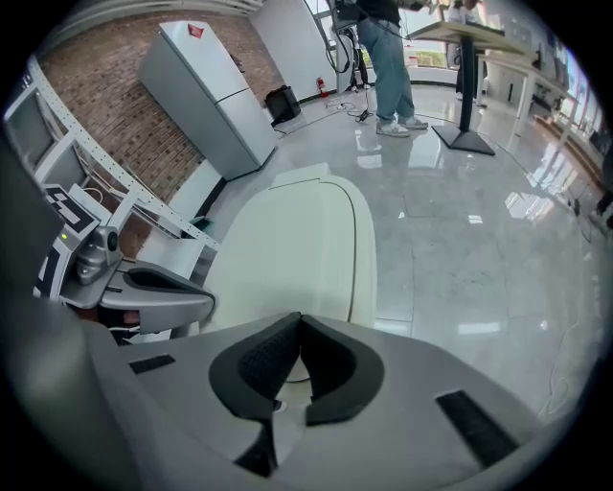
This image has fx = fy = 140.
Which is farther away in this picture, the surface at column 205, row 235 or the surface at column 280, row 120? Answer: Between the surface at column 205, row 235 and the surface at column 280, row 120, the more distant from the lens is the surface at column 280, row 120.
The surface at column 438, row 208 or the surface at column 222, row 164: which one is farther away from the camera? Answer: As for the surface at column 438, row 208 and the surface at column 222, row 164, the farther away is the surface at column 222, row 164.
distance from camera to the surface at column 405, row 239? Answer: The surface at column 405, row 239 sits 18.6in from the camera.
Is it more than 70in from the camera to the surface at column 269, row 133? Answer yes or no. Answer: No.
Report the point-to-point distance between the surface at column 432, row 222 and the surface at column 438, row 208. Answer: The surface at column 432, row 222 and the surface at column 438, row 208 sit about 3.3in from each other.
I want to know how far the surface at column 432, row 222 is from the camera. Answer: The surface at column 432, row 222 appears at a camera distance of 17.9in.
